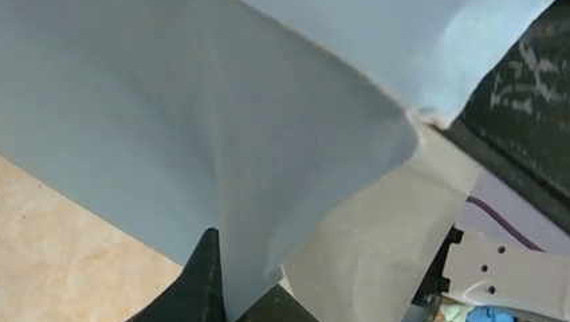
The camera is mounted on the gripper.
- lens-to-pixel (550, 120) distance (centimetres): 11
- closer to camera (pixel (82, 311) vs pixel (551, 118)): pixel (551, 118)
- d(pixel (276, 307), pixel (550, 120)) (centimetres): 6
